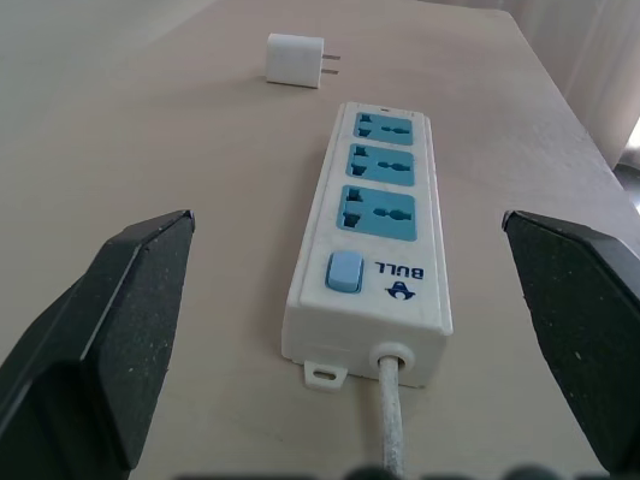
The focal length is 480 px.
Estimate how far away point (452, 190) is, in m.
0.292
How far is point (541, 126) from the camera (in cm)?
37.5
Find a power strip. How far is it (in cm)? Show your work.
Location: (373, 243)
Endpoints: (302, 246), (443, 246)
Apparent size = 443 - 302 = 141 px
True size: about 5.6 cm
Distance = focal length * true size / apparent size = 480 * 5.6 / 141 = 19.1 cm
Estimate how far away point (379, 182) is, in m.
0.226
